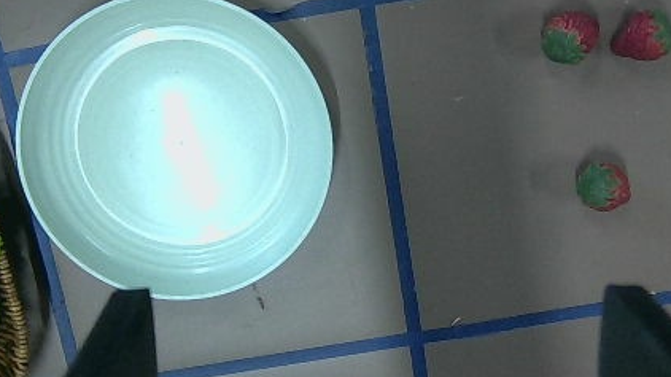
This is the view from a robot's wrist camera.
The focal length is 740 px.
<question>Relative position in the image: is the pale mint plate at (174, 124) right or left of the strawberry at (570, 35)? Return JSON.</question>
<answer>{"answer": "left"}</answer>
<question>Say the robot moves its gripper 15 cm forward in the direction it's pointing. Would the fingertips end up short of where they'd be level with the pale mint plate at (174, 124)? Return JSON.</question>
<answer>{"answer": true}</answer>
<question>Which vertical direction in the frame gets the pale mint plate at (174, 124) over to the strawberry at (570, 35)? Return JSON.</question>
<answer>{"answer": "up"}</answer>
